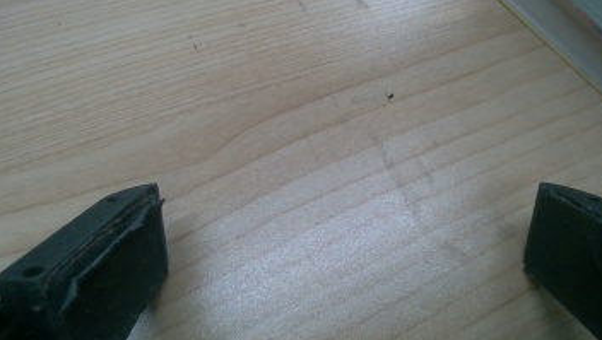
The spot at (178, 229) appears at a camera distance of 10 centimeters.
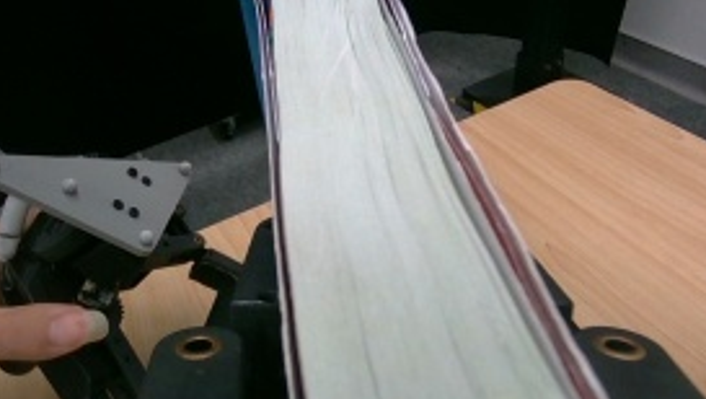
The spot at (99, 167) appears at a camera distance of 23 centimeters.
